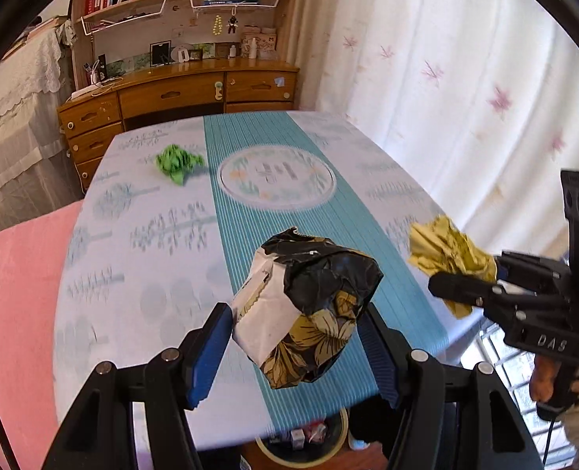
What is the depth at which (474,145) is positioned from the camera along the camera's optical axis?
1.161 ft

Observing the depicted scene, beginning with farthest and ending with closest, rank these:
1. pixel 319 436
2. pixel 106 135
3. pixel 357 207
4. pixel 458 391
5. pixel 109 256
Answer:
pixel 106 135 > pixel 319 436 > pixel 357 207 > pixel 109 256 > pixel 458 391

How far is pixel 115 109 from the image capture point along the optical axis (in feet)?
2.53

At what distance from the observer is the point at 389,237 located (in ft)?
1.13

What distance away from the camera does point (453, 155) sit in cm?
41.2

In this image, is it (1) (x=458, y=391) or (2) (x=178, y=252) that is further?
(2) (x=178, y=252)

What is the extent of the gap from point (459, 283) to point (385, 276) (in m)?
0.17

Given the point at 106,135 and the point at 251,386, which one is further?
the point at 106,135

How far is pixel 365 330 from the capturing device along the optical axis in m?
0.10

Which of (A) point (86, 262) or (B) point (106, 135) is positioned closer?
(A) point (86, 262)

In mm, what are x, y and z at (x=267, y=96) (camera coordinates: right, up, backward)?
(-107, 656, -1015)

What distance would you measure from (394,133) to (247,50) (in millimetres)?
1094

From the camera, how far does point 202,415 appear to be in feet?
0.53

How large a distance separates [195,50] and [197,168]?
3.980ft

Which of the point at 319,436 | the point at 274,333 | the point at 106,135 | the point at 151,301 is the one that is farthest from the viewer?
the point at 106,135

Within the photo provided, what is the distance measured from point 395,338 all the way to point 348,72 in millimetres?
880

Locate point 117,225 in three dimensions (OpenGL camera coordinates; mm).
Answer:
(-252, 16, -292)

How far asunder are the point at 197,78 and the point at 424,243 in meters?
1.09

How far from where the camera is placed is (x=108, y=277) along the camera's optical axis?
236mm

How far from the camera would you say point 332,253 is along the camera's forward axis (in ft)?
0.33

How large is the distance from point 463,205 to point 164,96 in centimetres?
114.7

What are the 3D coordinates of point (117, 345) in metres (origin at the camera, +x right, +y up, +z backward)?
(-0.180, -0.112, -0.186)

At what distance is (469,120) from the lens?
1.145 feet
